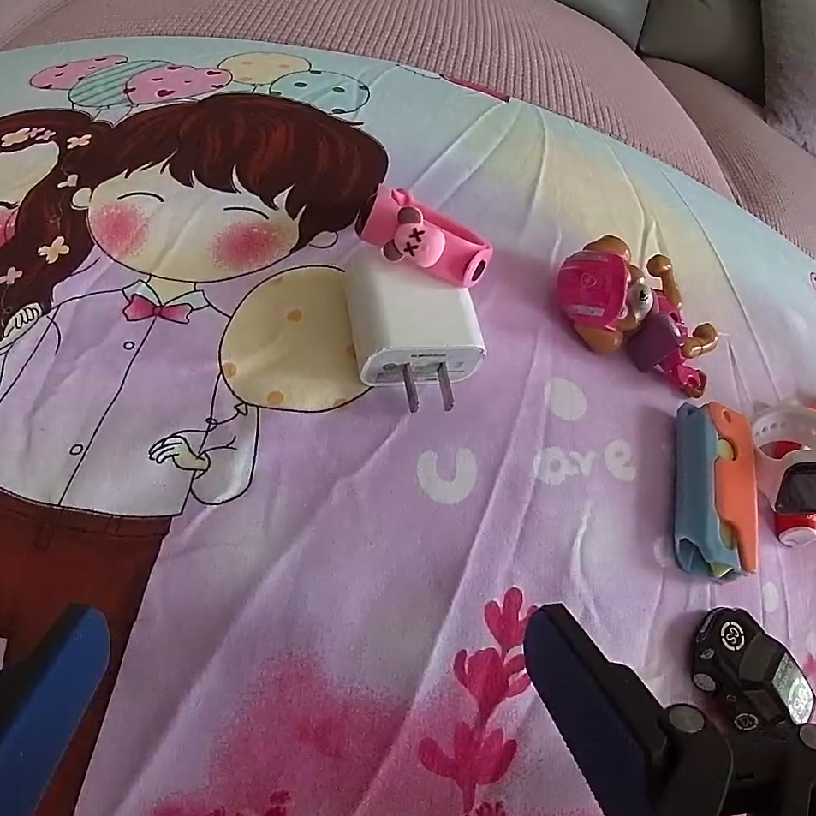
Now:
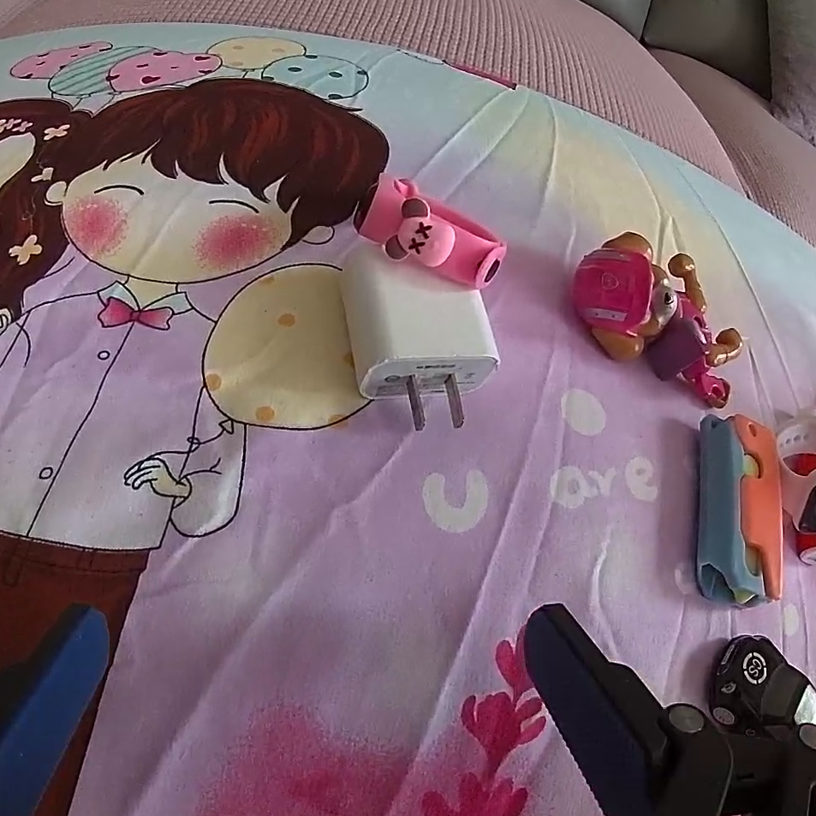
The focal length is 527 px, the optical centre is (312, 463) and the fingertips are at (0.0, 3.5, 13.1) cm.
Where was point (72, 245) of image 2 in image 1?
[97, 246]
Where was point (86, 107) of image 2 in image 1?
[105, 118]
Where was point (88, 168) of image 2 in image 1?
[110, 176]
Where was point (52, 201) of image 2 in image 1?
[78, 206]
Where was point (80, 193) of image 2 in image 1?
[105, 199]
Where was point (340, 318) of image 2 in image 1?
[343, 315]
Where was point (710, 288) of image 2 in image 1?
[691, 288]
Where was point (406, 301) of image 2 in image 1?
[402, 298]
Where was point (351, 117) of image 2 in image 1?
[353, 131]
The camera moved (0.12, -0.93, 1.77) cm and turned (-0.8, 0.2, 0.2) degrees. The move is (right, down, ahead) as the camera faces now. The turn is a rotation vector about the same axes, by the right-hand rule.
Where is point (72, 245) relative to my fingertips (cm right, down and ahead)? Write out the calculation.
In image 1: (97, 246)
Lens distortion: too large to triangulate
Depth: about 17.0 cm
Right of the camera: about -9.0 cm
Down from the camera: about -8.1 cm
Offset = (right, down, depth) - fingertips = (-9.0, -8.1, 17.0) - (0.0, 3.5, 13.1) = (-9.0, -11.6, 3.9) cm
Between the fingers? no
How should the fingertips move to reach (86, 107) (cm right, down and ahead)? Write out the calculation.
In image 1: (105, 118)
Lens distortion: too large to triangulate
Depth: about 19.9 cm
Right of the camera: about -11.2 cm
Down from the camera: about -17.6 cm
Offset = (right, down, depth) - fingertips = (-11.2, -17.6, 19.9) - (0.0, 3.5, 13.1) = (-11.2, -21.1, 6.8) cm
Between the fingers? no
